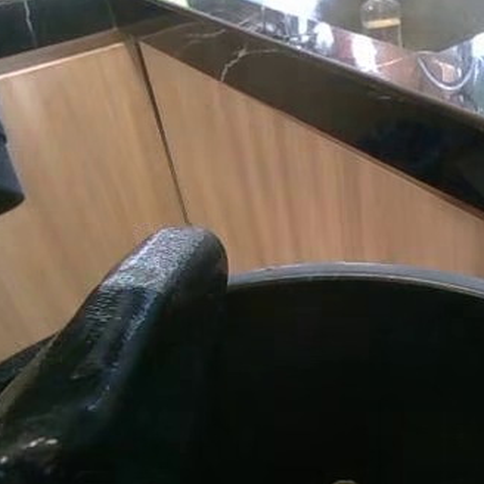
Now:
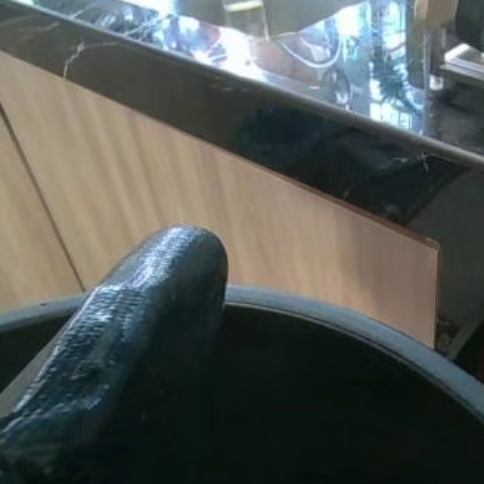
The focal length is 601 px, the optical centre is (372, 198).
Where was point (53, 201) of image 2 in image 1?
[190, 195]
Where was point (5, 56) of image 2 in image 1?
[168, 59]
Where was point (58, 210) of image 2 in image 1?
[193, 204]
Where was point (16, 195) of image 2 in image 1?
[158, 187]
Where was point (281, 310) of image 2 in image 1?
out of view
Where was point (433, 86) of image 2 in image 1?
out of view
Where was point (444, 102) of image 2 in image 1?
out of view
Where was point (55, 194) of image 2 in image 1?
[193, 189]
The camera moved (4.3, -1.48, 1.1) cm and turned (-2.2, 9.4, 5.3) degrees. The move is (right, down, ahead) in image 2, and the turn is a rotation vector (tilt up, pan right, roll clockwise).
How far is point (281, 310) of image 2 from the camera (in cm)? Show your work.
Match in image 1: out of view, so can't triangulate
Estimated depth ≈ 20.9 cm
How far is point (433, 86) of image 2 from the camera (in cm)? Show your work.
Match in image 1: out of view, so can't triangulate
Estimated depth ≈ 53.2 cm
